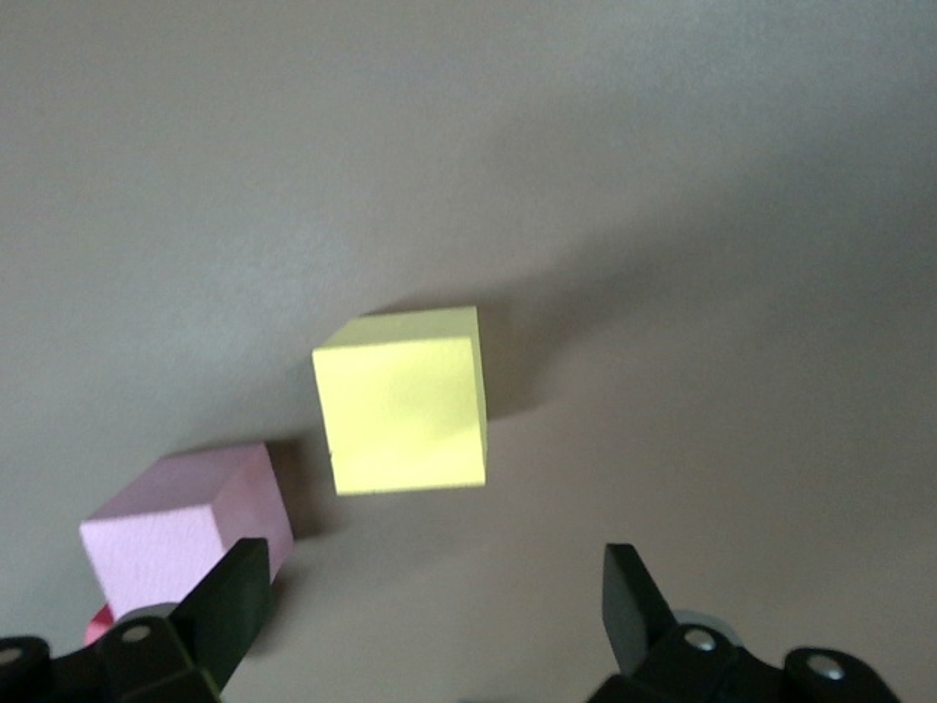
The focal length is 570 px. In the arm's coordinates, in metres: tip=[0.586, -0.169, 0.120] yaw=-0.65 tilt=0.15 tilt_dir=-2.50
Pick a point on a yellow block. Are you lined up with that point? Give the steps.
Yellow block: at (400, 399)
Spot straight below the gripper: (453, 479)
Error right in the picture ≈ -0.019 m
Error up in the picture ≈ 0.033 m
Picture right, in the arm's axes = (cos(yaw), sin(yaw)) = (cos(-0.65), sin(-0.65)) = (0.796, -0.605)
Picture up, in the arm's axes = (-sin(yaw), cos(yaw)) = (0.605, 0.796)
Move = error right × picture right + error up × picture up = -0.019 × (0.796, -0.605) + 0.033 × (0.605, 0.796) = (0.005, 0.038) m
New position = tip + move = (0.586, -0.169) + (0.005, 0.038) = (0.591, -0.131) m
Length of the move = √(0.005² + 0.038²) = 0.038 m
Lined up (within 0.02 m)? 0.038 ≥ 0.02, so no
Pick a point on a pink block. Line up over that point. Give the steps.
Pink block: at (183, 520)
Spot straight below the gripper: (453, 479)
Error right in the picture ≈ -0.114 m
Error up in the picture ≈ -0.020 m
Picture right, in the arm's axes = (cos(yaw), sin(yaw)) = (cos(-0.65), sin(-0.65)) = (0.796, -0.605)
Picture up, in the arm's axes = (-sin(yaw), cos(yaw)) = (0.605, 0.796)
Move = error right × picture right + error up × picture up = -0.114 × (0.796, -0.605) + (-0.020) × (0.605, 0.796) = (-0.103, 0.053) m
New position = tip + move = (0.586, -0.169) + (-0.103, 0.053) = (0.483, -0.116) m
Length of the move = √((-0.103)² + 0.053²) = 0.116 m
Lined up before moving (within 0.02 m)? 0.116 ≥ 0.02, so no
